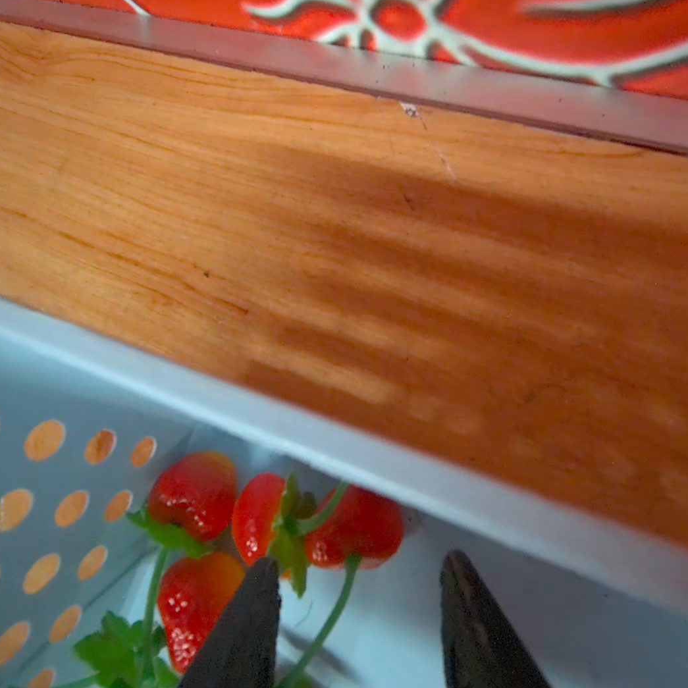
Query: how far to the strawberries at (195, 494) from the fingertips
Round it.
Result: The gap is 2 in.
